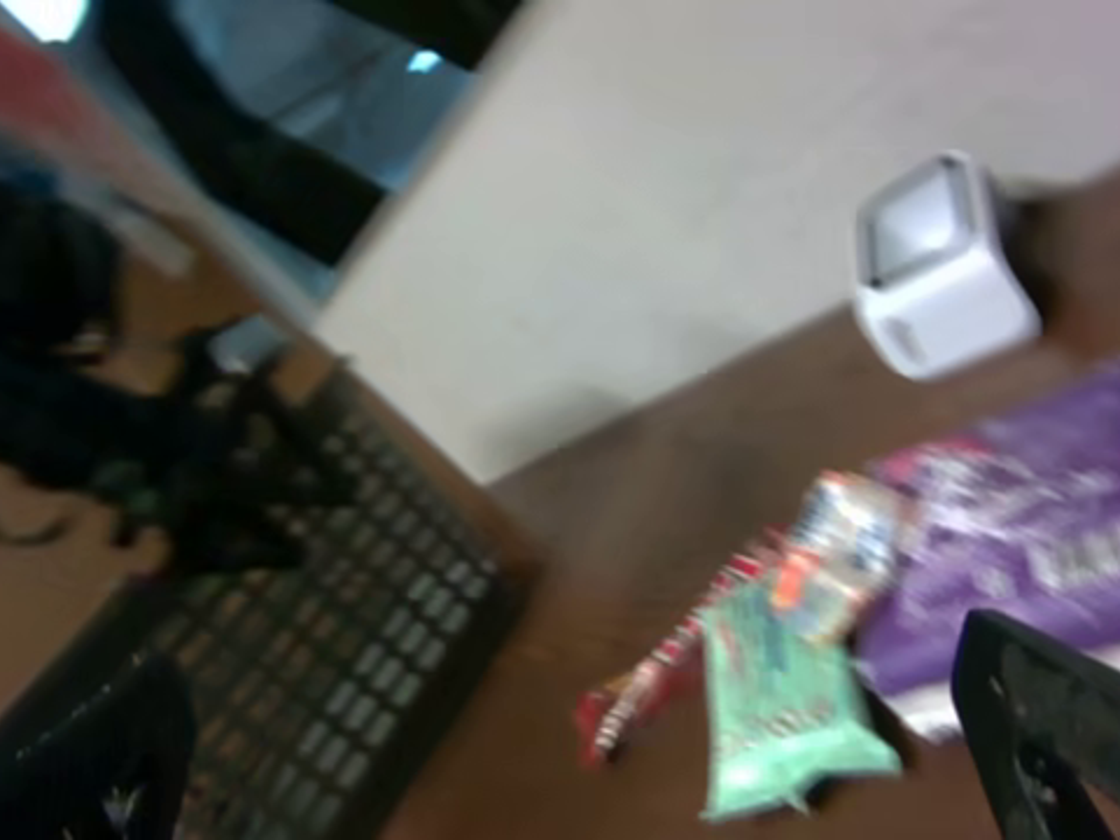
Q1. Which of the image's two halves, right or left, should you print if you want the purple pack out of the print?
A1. Left.

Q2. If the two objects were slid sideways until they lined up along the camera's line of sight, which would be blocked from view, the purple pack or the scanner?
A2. The scanner.

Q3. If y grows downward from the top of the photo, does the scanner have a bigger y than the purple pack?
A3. No.

